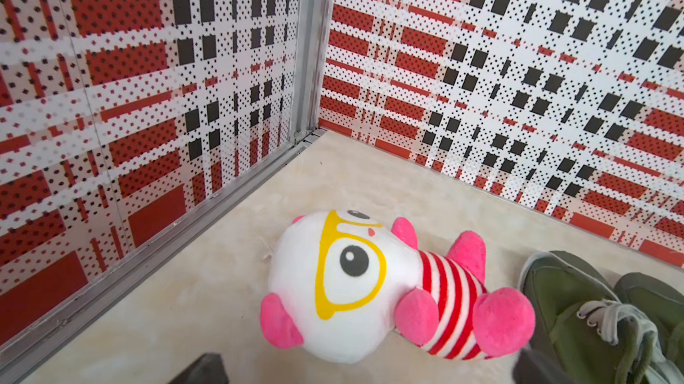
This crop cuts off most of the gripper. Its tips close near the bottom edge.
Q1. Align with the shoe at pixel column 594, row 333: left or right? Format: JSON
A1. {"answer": "right"}

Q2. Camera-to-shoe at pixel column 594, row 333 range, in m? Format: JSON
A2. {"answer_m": 0.258}

